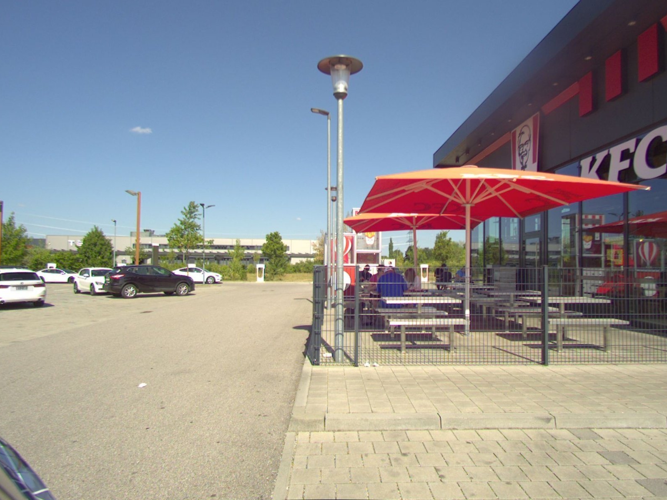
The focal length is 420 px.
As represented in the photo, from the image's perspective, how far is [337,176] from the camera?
5.63m

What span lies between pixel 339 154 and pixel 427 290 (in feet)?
13.9

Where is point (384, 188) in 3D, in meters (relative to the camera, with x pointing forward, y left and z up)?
(7.31, -0.90, 1.05)

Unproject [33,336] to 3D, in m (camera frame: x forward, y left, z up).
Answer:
(9.59, 6.88, -1.92)

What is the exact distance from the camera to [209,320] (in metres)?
11.4

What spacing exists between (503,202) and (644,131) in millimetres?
3177

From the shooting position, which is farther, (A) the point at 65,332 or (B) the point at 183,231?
(B) the point at 183,231

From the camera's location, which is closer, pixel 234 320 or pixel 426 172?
pixel 426 172

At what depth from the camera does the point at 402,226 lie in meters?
13.9

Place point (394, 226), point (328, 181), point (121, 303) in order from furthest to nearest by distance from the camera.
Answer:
point (121, 303) > point (394, 226) > point (328, 181)

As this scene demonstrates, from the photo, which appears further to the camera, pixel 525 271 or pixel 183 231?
pixel 183 231

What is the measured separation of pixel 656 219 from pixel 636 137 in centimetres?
416

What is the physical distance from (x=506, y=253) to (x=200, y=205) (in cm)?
3488

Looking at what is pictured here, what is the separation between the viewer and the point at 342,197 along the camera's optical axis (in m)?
5.69

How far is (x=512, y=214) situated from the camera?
9.68 metres

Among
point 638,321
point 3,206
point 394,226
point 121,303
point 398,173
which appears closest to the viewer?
point 398,173

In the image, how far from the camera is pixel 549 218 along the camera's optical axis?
40.9 ft

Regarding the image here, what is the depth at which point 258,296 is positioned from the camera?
69.2 ft

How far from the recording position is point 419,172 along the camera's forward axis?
632 centimetres

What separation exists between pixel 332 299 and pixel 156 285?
17792mm

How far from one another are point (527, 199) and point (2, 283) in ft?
55.5

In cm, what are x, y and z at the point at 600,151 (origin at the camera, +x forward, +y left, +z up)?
(1013, -653, 235)

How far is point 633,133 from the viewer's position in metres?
9.01
